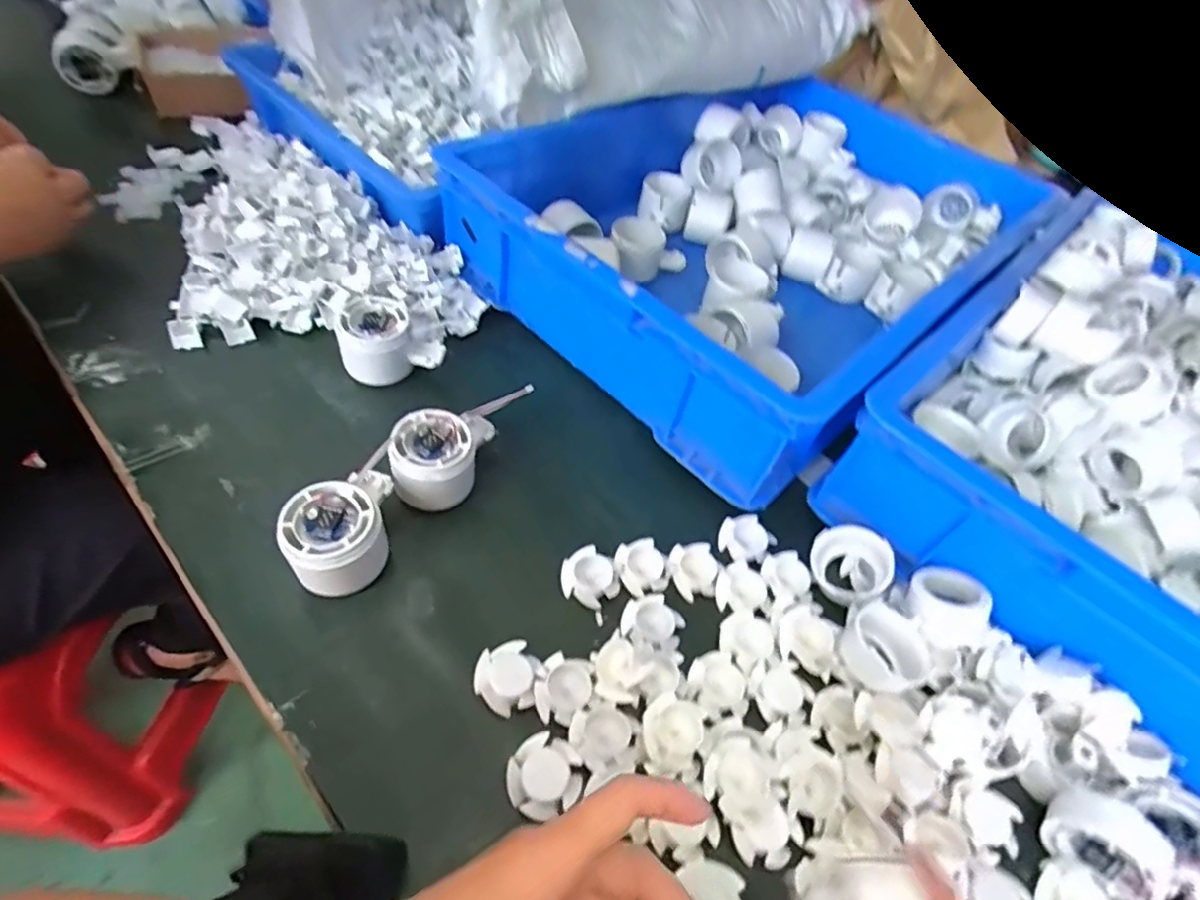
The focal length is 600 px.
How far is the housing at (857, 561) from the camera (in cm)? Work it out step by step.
Edge pixels: (810, 565), (895, 565)
Physical span ≈ 6.3 cm
Span in the image = 895 - 810 = 85 px
Depth = focal length · physical span / span in the image = 600 · 6.3 / 85 = 44.5 cm
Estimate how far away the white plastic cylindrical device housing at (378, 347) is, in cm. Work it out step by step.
Edge pixels: (372, 295), (372, 386)
Physical span ≈ 7.7 cm
Span in the image = 386 - 295 = 91 px
Depth = focal length · physical span / span in the image = 600 · 7.7 / 91 = 50.8 cm
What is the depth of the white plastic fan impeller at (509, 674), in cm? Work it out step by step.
Edge pixels: (508, 641), (508, 717)
Physical span ≈ 4.6 cm
Span in the image = 717 - 641 = 76 px
Depth = focal length · physical span / span in the image = 600 · 4.6 / 76 = 36.3 cm
